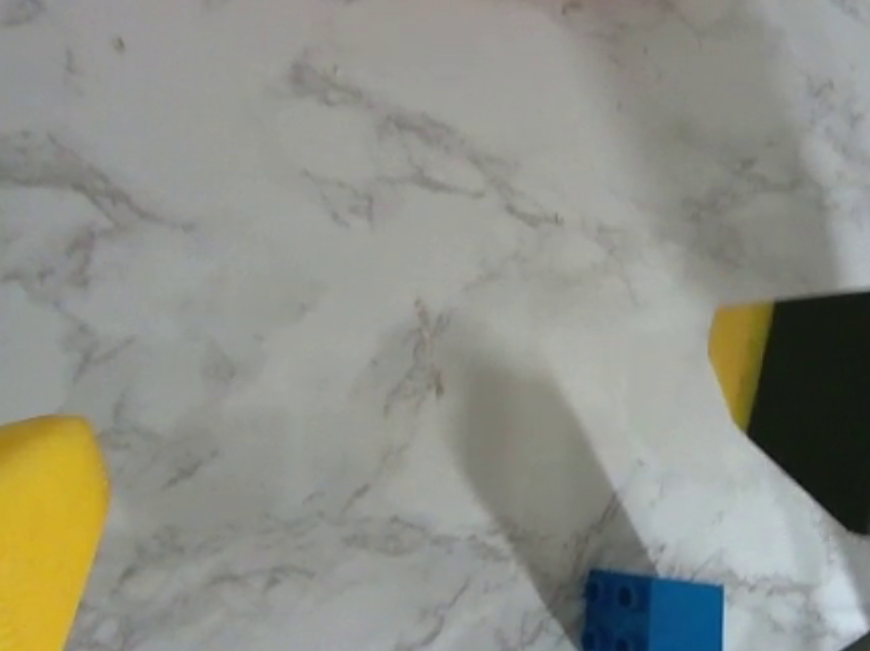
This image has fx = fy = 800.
Prompt: Estimate the distance from the fingertips to the blue brick. Answer in a sentence.
Response: The gap is 20.8 cm.

